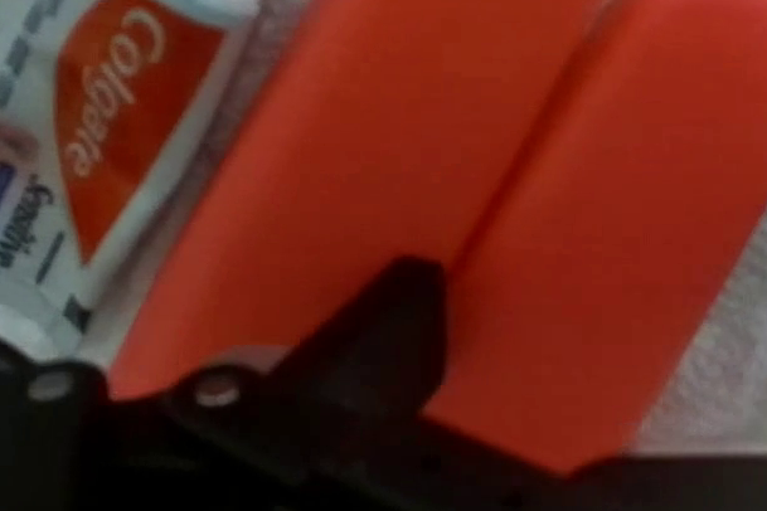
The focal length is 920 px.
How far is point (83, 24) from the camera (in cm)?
13.8
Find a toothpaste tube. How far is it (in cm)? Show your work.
Pixel: (63, 136)
Edge pixels: (30, 6), (210, 119)
Size in pixels = sqrt((210 - 30)**2 + (119 - 6)**2) = 213 px
True size ~ 3.2 cm
Depth = focal length * true size / size in pixels = 920 * 3.2 / 213 = 13.8 cm
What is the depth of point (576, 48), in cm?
14.1
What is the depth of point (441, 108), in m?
0.138
